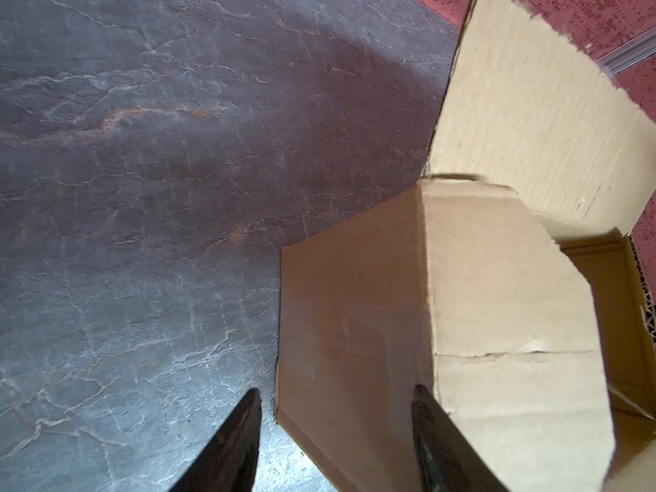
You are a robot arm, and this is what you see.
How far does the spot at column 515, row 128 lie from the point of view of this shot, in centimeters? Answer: 11.8
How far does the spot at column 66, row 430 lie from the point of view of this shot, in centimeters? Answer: 16.8
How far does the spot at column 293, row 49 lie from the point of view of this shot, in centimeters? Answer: 28.9
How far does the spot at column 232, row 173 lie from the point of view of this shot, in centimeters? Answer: 23.8
